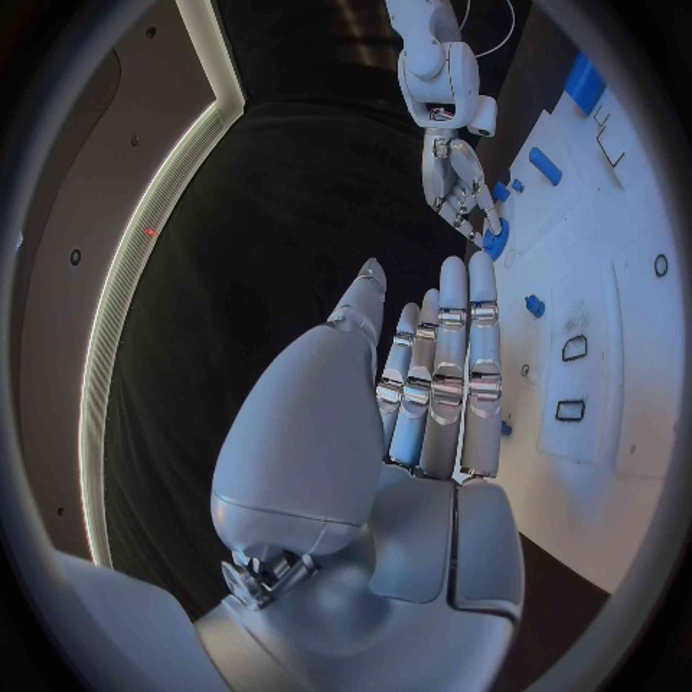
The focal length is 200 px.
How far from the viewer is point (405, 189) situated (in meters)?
0.662

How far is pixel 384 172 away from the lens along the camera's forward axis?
2.205ft

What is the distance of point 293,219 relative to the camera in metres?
0.670

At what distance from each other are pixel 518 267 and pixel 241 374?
2.476ft

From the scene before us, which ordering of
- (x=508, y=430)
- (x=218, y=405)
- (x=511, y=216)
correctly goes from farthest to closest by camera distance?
(x=218, y=405) > (x=511, y=216) > (x=508, y=430)

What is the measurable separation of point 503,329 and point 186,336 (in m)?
0.980

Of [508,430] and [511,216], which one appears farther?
[511,216]

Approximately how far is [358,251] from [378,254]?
7.0cm

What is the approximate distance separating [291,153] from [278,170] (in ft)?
0.322

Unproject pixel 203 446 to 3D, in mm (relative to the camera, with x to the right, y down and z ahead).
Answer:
(-561, 304, 598)

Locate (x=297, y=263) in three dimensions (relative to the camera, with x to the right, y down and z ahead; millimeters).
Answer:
(-183, -237, 653)

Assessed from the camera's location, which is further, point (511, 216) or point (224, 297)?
point (224, 297)

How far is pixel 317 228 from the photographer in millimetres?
659

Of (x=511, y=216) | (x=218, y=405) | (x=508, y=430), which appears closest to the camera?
(x=508, y=430)

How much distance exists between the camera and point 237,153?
29.53 inches

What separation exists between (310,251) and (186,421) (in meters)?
0.729

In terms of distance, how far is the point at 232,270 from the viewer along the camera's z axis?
668mm

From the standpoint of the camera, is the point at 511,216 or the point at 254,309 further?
the point at 254,309

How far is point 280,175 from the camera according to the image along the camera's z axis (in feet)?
2.292

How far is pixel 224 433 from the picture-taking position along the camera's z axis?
1.974 feet

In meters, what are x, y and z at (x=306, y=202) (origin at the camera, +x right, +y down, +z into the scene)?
(-0.168, -0.449, 0.673)

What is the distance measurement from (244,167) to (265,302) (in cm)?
62.6

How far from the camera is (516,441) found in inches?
5.13
